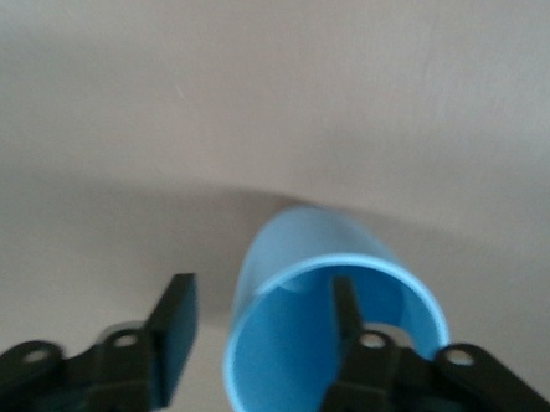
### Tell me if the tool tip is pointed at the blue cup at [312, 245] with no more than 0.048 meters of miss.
Yes.

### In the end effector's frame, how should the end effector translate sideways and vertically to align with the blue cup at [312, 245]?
Go 0.018 meters to the right and 0.023 meters up.

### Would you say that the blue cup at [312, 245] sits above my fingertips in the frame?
Yes.

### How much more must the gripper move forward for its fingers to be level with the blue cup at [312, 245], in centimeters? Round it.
About 1 centimeter.

